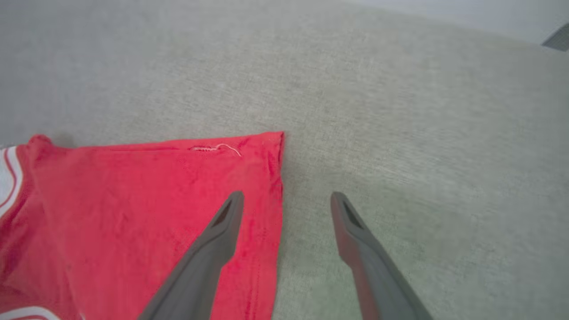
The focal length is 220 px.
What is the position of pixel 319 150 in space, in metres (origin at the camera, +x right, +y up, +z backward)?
(0.029, 0.007, -0.178)

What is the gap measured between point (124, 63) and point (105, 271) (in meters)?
0.21

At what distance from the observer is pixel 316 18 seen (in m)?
0.23

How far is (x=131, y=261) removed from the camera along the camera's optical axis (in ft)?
0.53

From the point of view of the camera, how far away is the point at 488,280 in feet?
0.48

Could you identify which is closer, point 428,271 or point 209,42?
point 428,271

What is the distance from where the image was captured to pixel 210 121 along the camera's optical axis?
19.6 cm

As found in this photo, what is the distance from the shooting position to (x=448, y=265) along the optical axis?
151mm

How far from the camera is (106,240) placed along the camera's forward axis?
165 millimetres

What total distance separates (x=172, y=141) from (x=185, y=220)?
0.07 meters

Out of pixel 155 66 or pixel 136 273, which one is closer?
pixel 136 273

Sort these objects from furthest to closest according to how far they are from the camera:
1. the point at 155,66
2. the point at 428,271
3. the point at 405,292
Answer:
the point at 155,66 > the point at 428,271 > the point at 405,292

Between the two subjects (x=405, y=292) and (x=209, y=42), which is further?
(x=209, y=42)

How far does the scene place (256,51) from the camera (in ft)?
0.72

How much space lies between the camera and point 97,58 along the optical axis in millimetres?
245

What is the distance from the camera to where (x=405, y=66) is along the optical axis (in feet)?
0.66

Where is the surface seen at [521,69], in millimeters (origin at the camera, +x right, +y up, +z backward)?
(226, 85, -197)

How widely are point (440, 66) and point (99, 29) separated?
0.39m

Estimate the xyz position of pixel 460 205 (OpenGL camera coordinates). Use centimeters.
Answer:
(13.1, -3.5, -16.0)

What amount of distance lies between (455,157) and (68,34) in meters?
0.45

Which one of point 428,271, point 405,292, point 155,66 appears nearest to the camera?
point 405,292

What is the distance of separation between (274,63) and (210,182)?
12.7 cm

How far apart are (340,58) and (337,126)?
2.85 inches
